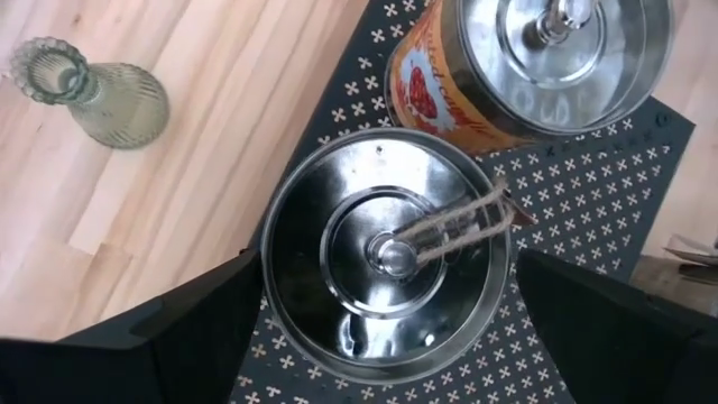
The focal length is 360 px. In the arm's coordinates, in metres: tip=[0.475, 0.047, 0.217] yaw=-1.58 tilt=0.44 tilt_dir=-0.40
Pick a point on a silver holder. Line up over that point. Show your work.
Silver holder: at (386, 253)
Where the gripper would land: (395, 269)
Error right in the image ≈ -0.003 m
Error up in the image ≈ 0.005 m
Image right, in the arm's axes = (cos(yaw), sin(yaw)) = (cos(-1.58), sin(-1.58)) = (-0.009, -1.000)
Image up, in the arm's axes = (-sin(yaw), cos(yaw)) = (1.000, -0.009)
Move = error right × image right + error up × image up = -0.003 × (-0.009, -1.000) + 0.005 × (1.000, -0.009) = (0.005, 0.003) m
Target = tip + move = (0.475, 0.047) + (0.005, 0.003) = (0.480, 0.050) m
Length of the move = √(0.005² + 0.003²) = 0.006 m
Lined up before the move (within 0.02 m)? 0.006 < 0.02, so yes
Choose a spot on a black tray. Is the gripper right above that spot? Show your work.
Black tray: at (583, 192)
Where the gripper would land: (395, 269)
Error right in the image ≈ 0.142 m
Error up in the image ≈ 0.031 m
Image right, in the arm's axes = (cos(yaw), sin(yaw)) = (cos(-1.58), sin(-1.58)) = (-0.009, -1.000)
Image up, in the arm's axes = (-sin(yaw), cos(yaw)) = (1.000, -0.009)
Move = error right × image right + error up × image up = 0.142 × (-0.009, -1.000) + 0.031 × (1.000, -0.009) = (0.030, -0.142) m
Target = tip + move = (0.475, 0.047) + (0.030, -0.142) = (0.505, -0.095) m
Length of the move = √(0.030² + (-0.142)²) = 0.145 m
Lined up (within 0.02 m)? 0.145 ≥ 0.02, so no
